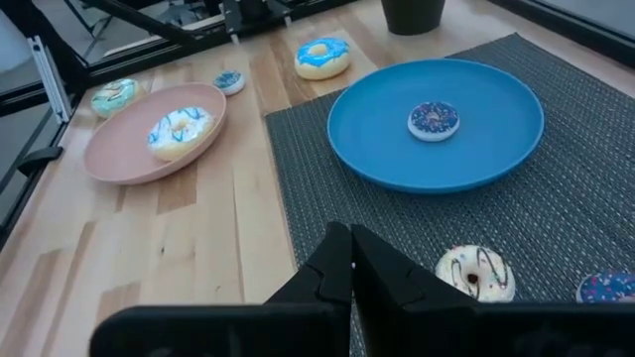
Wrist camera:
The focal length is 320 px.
Q: If the cream mini near [476, 273] gets picked up only if it is not farther from the camera than the white donut, does the cream mini near [476, 273] get picked up?
A: yes
Q: Which side of the purple mini near [434, 119], right or left in the camera view, faces away from the white donut?
A: right
Q: Would the cream mini near [476, 273] need a longer hook than the purple mini near [434, 119] to pull it in to the camera?
A: no
Q: In image coordinates where y increases downward, which object has the bigger y value: the cream mini near [476, 273] or the white donut?
A: the cream mini
Q: If the image were flipped left-to-right, on which side of the purple mini near [434, 119] would the white donut be, right or left?
A: right
Q: Which side should I shove the cream mini near [476, 273] from, right or left, so it slides out of the frame across the more distant side edge?
A: right
